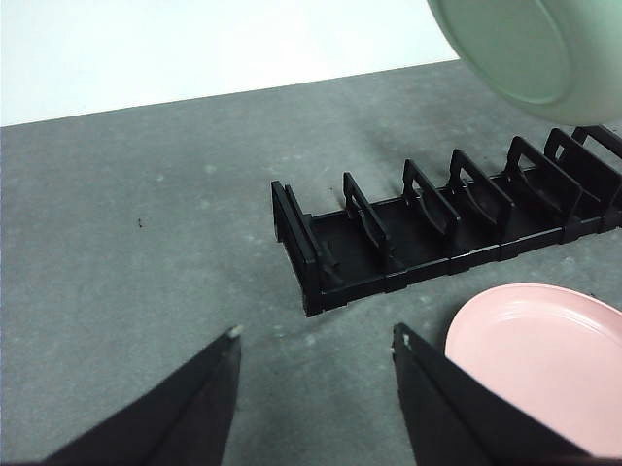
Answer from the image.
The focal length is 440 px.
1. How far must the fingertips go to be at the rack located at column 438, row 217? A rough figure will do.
roughly 14in
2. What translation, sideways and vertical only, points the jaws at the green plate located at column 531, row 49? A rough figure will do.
5in right and 3in up
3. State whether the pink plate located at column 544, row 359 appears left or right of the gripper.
right
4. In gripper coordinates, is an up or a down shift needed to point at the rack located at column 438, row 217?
down
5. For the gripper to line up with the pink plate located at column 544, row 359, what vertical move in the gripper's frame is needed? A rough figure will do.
7in down
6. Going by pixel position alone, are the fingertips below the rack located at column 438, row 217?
yes
